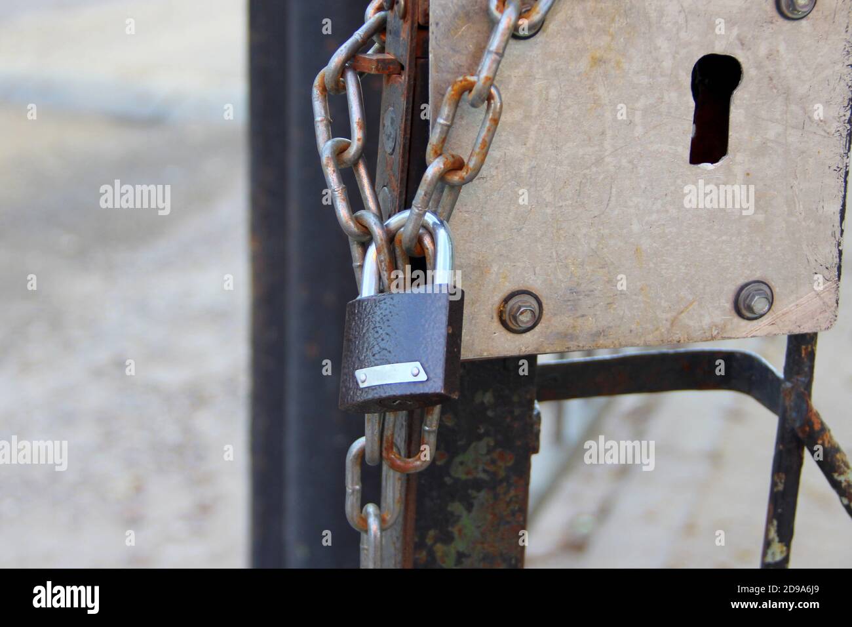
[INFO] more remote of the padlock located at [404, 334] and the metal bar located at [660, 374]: metal bar
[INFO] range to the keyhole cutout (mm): 674
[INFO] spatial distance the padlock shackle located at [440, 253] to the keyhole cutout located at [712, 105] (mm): 151
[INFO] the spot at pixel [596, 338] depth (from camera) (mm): 676
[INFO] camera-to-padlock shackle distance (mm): 618
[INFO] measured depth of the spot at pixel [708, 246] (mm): 678
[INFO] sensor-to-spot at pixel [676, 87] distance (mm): 656
